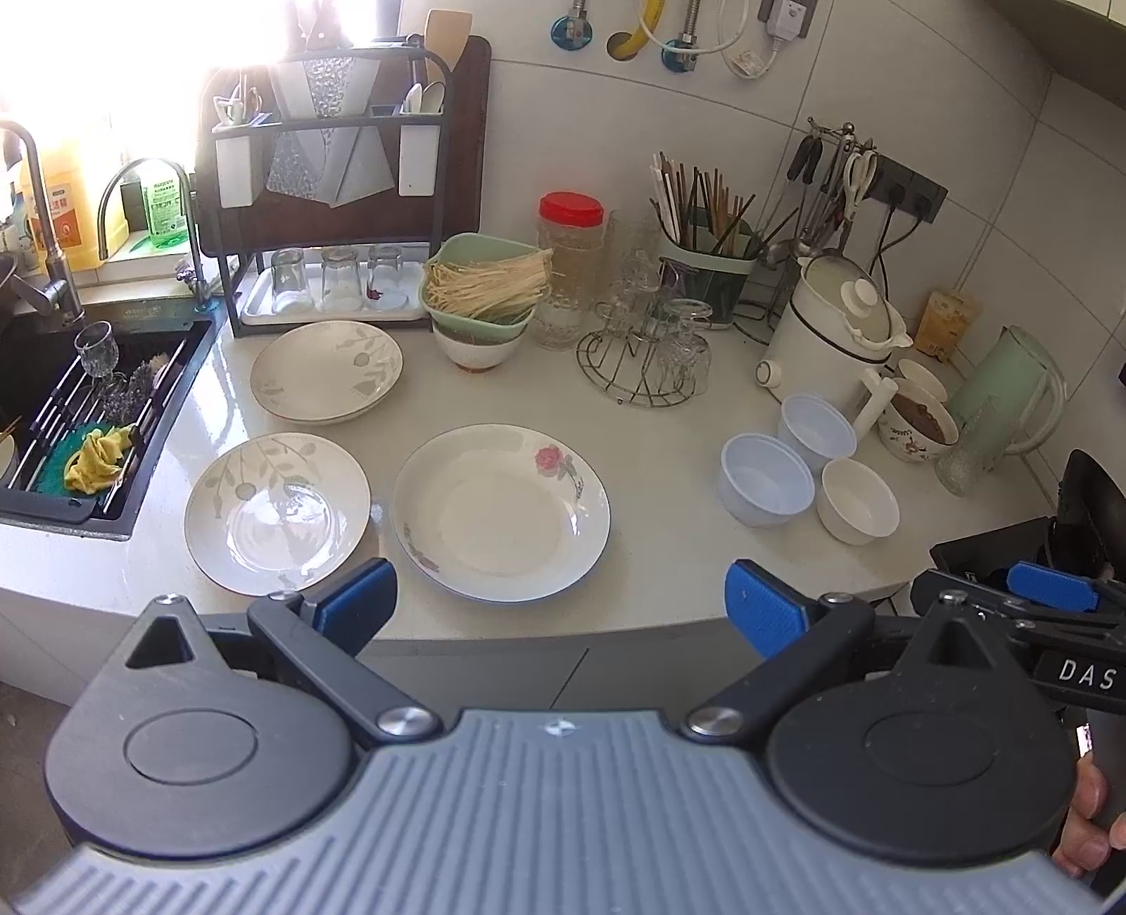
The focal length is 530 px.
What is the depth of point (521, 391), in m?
0.64
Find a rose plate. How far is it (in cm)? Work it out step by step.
Position in the image: (502, 520)
Edges: (393, 488), (607, 539)
Size in the image = √((607 − 393)² + (539 − 488)²) = 220 px
Actual size ≈ 20.2 cm
Depth = focal length × actual size / size in the image = 530 × 20.2 / 220 = 48.7 cm
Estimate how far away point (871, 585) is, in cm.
52.2
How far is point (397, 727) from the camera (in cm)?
5.8
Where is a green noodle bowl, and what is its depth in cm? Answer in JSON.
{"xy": [486, 288], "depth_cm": 57.3}
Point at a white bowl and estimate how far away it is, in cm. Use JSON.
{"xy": [857, 500], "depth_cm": 59.9}
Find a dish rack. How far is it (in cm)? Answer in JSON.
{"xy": [331, 210], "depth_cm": 59.6}
